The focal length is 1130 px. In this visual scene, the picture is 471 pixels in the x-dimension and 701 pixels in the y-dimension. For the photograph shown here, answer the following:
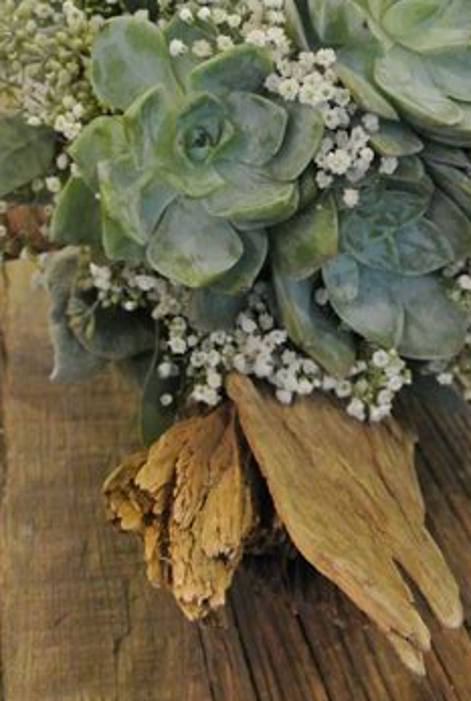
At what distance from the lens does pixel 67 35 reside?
1.78ft

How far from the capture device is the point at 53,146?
1.90ft

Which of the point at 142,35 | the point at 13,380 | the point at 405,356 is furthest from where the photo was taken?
the point at 13,380

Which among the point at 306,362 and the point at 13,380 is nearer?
the point at 306,362

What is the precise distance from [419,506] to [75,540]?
18 centimetres

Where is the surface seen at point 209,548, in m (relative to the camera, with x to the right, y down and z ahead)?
(-0.01, 0.08, 0.46)

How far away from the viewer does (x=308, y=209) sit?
0.51 metres

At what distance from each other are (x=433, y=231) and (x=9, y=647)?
0.87 ft

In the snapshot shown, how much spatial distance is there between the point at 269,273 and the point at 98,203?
9 centimetres

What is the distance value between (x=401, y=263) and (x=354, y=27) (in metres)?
0.11

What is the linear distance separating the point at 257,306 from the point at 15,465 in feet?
0.60

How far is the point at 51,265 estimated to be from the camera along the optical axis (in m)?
0.62

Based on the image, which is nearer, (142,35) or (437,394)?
(142,35)

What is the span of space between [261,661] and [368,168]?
0.73 ft

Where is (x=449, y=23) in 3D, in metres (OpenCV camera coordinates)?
(0.09, -0.14, 0.49)

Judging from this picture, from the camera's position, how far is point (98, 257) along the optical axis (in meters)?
0.57

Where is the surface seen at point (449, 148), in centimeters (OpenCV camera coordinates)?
(10, -9, 52)

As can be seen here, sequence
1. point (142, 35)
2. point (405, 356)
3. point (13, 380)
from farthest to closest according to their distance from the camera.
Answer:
point (13, 380) > point (405, 356) > point (142, 35)

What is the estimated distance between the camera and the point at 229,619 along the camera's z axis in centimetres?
53

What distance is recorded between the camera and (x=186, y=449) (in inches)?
20.1

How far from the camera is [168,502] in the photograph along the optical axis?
48cm

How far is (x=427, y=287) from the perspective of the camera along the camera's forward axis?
55 centimetres

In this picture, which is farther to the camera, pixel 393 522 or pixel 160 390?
pixel 160 390
